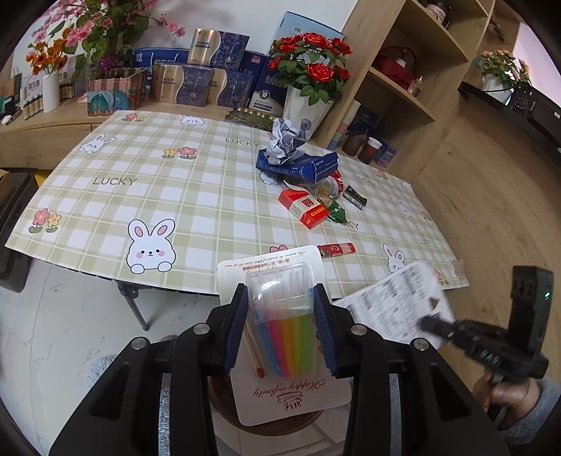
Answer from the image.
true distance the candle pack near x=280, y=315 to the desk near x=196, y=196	29.4 cm
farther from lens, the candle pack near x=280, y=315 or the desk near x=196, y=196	The desk
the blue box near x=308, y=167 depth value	38.5 cm
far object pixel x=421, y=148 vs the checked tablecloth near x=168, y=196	Pixel x=421, y=148
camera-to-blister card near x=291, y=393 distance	10.1 cm
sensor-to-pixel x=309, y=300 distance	12.8 cm
